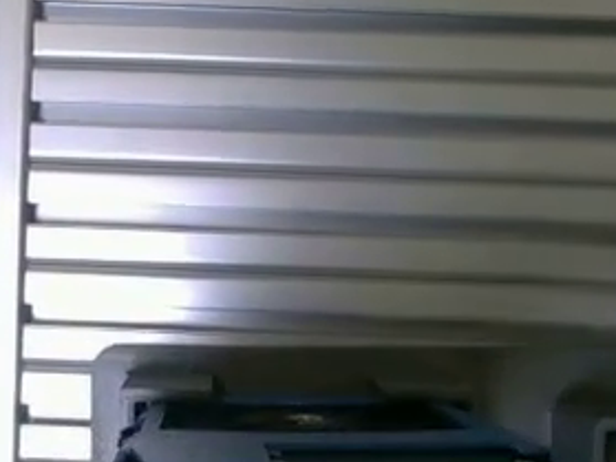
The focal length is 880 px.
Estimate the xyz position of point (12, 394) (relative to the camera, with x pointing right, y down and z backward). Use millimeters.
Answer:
(-118, 65, -335)

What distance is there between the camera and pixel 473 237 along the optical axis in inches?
14.11

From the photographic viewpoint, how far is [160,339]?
1.120 feet

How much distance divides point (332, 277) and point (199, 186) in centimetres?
6.4

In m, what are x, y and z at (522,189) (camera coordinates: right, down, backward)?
(0.083, -0.016, -0.362)

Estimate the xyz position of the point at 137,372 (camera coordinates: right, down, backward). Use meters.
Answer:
(-0.067, 0.055, -0.336)

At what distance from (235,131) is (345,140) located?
4.4 cm

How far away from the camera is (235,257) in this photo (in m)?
0.348

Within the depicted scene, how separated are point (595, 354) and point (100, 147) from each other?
0.212 meters

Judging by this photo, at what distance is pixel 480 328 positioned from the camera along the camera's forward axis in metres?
0.356

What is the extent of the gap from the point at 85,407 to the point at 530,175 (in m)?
0.200

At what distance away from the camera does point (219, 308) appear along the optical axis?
1.133ft

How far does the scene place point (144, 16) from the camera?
350 mm

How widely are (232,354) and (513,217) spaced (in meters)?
0.123

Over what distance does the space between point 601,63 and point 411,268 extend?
0.111 meters

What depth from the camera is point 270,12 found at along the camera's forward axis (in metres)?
0.354

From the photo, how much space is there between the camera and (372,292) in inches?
13.86

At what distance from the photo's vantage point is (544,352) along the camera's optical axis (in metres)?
0.358
